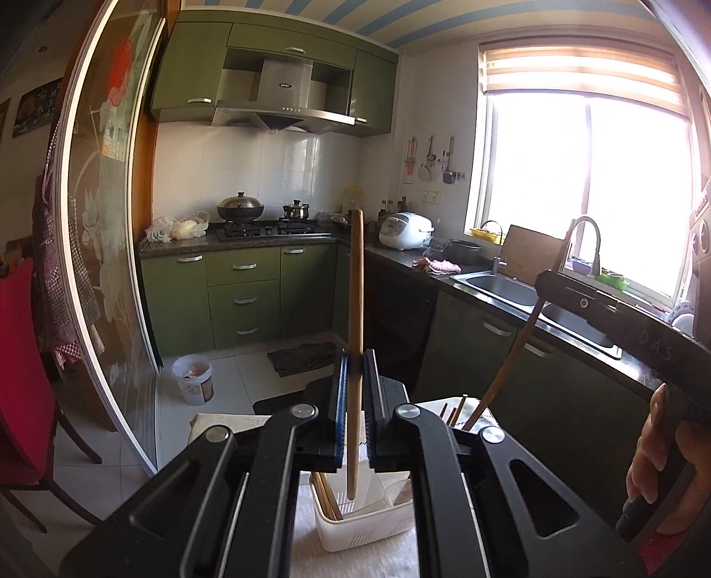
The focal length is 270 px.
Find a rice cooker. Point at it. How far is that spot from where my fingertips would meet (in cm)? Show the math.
Where the fingertips would meet: at (352, 362), depth ≈ 13.1 cm
Rice cooker: at (403, 231), depth ≈ 151.3 cm
Ahead = object depth − fingertip depth = 151.3 − 13.1 = 138.2 cm
Right of the fingertips ≈ 28.6 cm
Down from the fingertips ≈ -37.3 cm
Straight-line distance = √(ahead² + right² + down²) = √(138.2² + 28.6² + (-37.3)²) = 146.0 cm
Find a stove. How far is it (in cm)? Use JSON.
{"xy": [285, 227], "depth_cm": 179.9}
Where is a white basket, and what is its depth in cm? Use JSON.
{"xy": [373, 520], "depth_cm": 18.8}
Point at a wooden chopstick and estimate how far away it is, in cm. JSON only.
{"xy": [354, 386], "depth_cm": 12.1}
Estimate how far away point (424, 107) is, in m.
1.638
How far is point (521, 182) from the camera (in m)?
1.289
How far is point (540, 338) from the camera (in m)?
0.740
